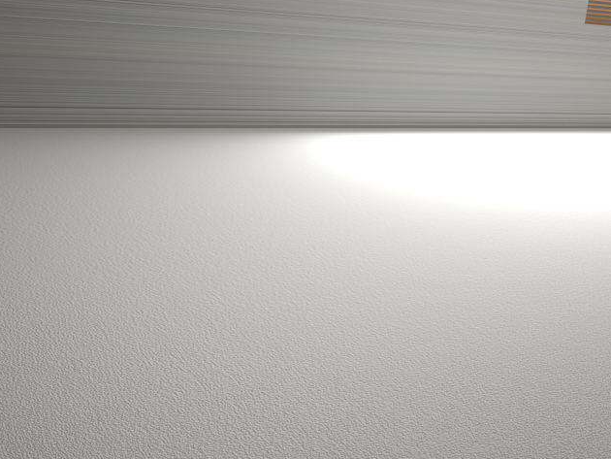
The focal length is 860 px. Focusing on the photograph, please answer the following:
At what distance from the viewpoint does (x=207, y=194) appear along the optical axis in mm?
2998

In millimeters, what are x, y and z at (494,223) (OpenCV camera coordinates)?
(659, -25, 3086)

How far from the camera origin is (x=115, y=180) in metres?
3.02

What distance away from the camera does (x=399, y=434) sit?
63.6 inches

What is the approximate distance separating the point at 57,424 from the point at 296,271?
0.99 metres

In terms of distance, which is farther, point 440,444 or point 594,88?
point 594,88

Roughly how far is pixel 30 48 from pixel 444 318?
2304 millimetres

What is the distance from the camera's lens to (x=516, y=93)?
5215mm

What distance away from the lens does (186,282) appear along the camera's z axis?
2179 millimetres

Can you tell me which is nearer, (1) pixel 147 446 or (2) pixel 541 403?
(1) pixel 147 446

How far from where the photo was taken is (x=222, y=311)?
2.04m

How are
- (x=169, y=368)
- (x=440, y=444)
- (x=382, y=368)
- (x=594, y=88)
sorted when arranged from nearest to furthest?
(x=440, y=444) → (x=169, y=368) → (x=382, y=368) → (x=594, y=88)

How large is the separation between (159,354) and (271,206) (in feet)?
4.03

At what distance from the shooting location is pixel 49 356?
5.61 feet

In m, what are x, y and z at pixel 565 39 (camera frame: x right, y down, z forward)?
(1.61, -1.17, 5.30)

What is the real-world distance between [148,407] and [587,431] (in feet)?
2.70

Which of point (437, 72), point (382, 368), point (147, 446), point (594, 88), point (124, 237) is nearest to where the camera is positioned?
point (147, 446)

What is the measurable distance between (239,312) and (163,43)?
2.20 meters

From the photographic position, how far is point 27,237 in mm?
2349

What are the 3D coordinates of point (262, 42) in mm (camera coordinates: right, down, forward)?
(-212, -926, 4182)

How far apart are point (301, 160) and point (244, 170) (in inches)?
14.8

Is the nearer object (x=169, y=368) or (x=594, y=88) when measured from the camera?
(x=169, y=368)

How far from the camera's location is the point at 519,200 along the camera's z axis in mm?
3471
